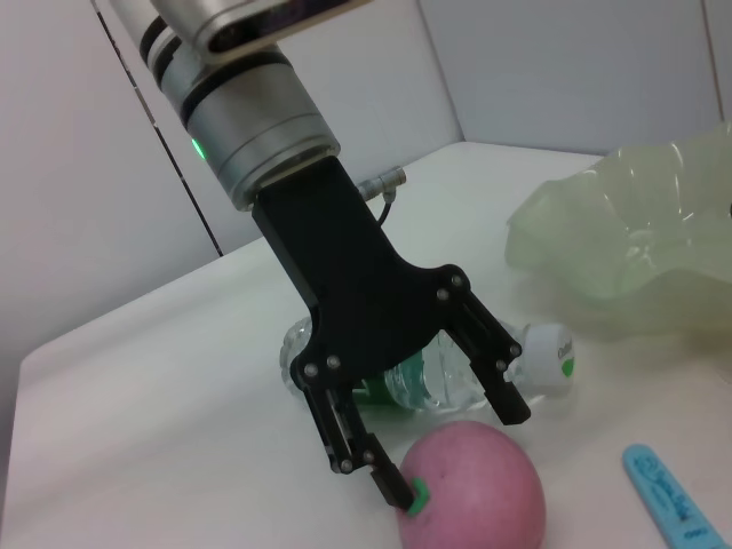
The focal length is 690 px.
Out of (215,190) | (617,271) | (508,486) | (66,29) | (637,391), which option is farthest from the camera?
(215,190)

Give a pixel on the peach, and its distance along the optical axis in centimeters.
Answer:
[480, 486], 26.7 centimeters

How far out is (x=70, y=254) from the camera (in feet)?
2.609

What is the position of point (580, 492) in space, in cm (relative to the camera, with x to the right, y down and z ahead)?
(9.4, 9.9, 31.8)

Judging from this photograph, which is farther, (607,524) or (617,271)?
(617,271)

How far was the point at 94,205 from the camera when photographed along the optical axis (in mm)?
795

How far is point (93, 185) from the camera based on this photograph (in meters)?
0.791

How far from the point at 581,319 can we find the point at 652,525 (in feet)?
0.568

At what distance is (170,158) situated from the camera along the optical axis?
0.828 metres

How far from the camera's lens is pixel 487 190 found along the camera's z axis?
2.349 ft

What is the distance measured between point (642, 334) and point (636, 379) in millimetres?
42

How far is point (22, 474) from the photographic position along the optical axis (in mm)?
525

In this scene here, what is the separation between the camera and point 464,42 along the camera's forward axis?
0.801 metres

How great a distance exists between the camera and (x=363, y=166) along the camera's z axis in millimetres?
895

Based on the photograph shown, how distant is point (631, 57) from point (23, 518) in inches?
23.02

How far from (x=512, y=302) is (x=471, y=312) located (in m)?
0.204

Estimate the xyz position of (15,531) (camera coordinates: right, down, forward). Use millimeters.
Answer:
(-234, 167, 457)

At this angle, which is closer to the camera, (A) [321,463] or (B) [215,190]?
(A) [321,463]
